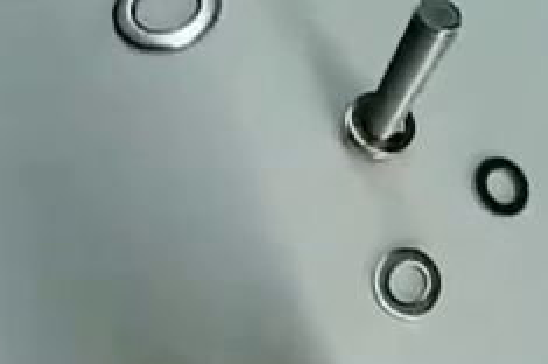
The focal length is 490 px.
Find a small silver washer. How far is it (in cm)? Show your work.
Position in the image: (409, 281)
Endpoints: (408, 248), (408, 318)
Size in pixels = 318 − 248 = 70 px
True size ≈ 1.9 cm
Depth = focal length × true size / size in pixels = 490 × 1.9 / 70 = 13.3 cm
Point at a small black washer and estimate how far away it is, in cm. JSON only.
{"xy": [500, 183], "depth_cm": 13.7}
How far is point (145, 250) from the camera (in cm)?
13.2
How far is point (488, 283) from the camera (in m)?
0.131
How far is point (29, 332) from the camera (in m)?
0.127
